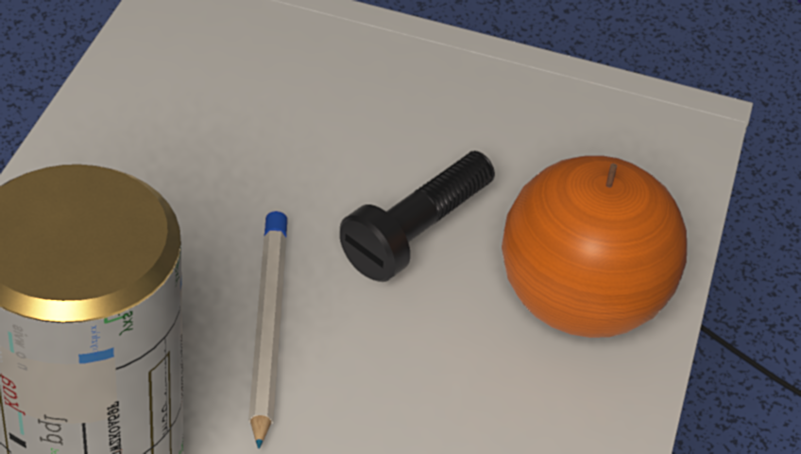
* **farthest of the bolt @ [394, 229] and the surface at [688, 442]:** the surface at [688, 442]
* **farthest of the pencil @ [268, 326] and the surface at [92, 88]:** the surface at [92, 88]
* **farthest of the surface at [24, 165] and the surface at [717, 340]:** the surface at [717, 340]
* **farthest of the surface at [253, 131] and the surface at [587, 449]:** the surface at [253, 131]
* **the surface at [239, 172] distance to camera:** 70.6 centimeters
